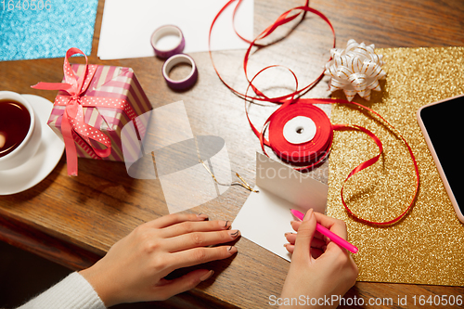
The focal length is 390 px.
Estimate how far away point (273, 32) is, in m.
0.571
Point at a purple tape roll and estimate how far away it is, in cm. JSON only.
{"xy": [184, 81], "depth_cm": 53.4}
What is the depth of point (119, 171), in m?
0.514
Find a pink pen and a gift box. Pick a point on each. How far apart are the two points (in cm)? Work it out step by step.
Pink pen: at (328, 234), depth: about 41.9 cm
Gift box: at (96, 110), depth: about 45.7 cm
Difference across the image: about 29.6 cm
Depth difference = 45.7 - 41.9 = 3.8 cm
Distance = sqrt(difference across the image^2 + depth difference^2) = sqrt(29.6^2 + 3.8^2) = 29.8 cm
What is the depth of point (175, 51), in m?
0.556
